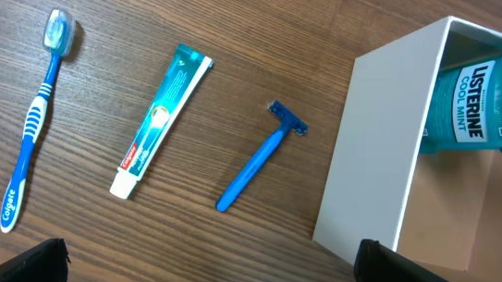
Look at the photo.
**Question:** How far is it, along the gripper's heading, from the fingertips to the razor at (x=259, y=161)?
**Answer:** 164 mm forward.

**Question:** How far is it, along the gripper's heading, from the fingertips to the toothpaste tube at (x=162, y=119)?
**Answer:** 166 mm forward.

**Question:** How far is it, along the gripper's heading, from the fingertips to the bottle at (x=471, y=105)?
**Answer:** 131 mm forward.

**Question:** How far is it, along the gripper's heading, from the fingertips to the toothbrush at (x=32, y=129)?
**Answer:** 152 mm forward.

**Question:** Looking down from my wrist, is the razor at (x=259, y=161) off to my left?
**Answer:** Nope.

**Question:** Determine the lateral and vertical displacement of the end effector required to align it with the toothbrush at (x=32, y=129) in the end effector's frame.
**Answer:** 145 mm left, 21 mm down.

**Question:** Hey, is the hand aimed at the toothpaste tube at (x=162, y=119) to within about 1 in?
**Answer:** Nope.

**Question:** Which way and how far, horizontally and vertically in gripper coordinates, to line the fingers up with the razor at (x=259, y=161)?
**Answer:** 41 mm right, 56 mm down.

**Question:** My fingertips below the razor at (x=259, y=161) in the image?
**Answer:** Yep.

